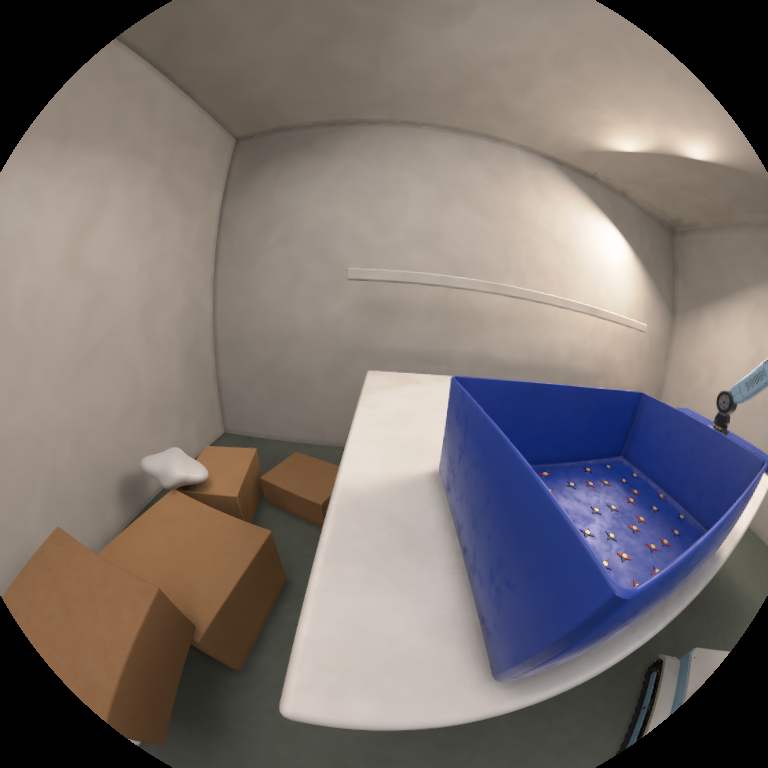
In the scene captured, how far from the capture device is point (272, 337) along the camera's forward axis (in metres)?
1.82

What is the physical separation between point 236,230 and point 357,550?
218.8 centimetres

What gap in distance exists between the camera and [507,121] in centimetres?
106.4

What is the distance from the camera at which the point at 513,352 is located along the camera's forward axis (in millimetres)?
1836

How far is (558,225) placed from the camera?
1.53 metres

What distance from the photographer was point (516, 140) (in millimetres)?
1263

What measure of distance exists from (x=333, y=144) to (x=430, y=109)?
77.0cm

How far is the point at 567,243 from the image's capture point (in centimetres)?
156.6

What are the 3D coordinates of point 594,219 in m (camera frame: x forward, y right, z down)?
(1.472, 1.852, -1.447)

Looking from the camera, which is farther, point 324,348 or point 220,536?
point 324,348

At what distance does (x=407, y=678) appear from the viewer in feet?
0.55

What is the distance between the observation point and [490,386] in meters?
0.56

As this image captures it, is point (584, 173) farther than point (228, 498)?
Yes

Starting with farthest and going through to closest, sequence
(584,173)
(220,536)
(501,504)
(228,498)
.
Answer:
(584,173) > (228,498) > (220,536) > (501,504)

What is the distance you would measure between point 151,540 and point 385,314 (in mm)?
1805

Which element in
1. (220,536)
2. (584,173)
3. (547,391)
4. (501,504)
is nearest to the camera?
(501,504)

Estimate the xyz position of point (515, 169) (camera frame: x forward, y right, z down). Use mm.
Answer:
(1409, 1035, -1688)

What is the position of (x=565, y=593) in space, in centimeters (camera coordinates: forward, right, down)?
(12.0, 13.6, 15.7)

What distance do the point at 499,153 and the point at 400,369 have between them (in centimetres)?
195.3

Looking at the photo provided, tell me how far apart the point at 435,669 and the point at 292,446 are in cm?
199.4

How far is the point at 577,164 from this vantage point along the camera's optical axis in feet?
4.13

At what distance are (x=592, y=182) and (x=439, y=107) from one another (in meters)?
1.54

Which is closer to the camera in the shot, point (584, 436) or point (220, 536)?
point (584, 436)
